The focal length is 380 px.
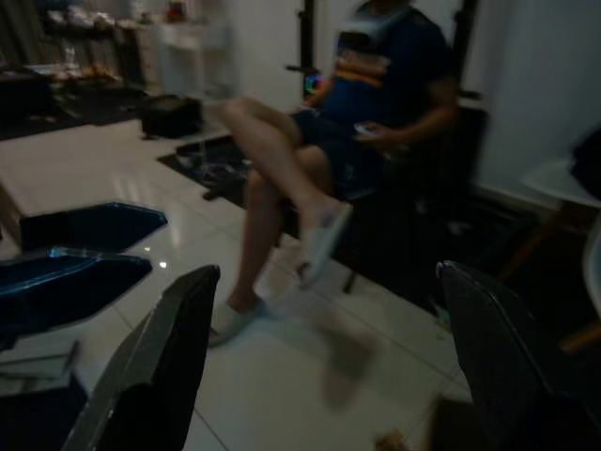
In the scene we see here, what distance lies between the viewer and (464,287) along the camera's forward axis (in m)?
0.097

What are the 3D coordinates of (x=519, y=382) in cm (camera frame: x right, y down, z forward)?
(4.1, 3.0, 7.1)

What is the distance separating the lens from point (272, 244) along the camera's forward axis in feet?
3.700

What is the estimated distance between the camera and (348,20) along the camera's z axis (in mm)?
1194

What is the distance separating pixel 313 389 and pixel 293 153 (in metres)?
0.628

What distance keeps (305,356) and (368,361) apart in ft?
0.590

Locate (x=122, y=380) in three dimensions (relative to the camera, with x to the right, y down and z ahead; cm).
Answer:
(-3.2, 2.8, 6.7)

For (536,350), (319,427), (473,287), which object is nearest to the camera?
(536,350)

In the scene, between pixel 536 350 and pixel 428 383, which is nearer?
pixel 536 350

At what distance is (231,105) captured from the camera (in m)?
1.071

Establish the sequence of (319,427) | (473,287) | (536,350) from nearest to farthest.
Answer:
1. (536,350)
2. (473,287)
3. (319,427)

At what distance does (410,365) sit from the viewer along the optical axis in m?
1.065

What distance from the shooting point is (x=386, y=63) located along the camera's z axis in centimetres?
115.6

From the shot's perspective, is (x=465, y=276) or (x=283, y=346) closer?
(x=465, y=276)

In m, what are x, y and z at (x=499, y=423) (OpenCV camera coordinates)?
(0.040, 0.041, 0.077)

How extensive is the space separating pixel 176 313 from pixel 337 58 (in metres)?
1.340

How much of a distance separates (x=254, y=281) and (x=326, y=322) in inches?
10.34

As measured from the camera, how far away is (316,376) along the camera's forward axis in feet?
3.413

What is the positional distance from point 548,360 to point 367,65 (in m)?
1.240

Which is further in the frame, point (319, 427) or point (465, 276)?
point (319, 427)

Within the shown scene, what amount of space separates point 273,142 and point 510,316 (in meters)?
0.960

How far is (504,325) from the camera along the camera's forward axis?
0.254 feet

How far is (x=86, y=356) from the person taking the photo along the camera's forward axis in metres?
1.099
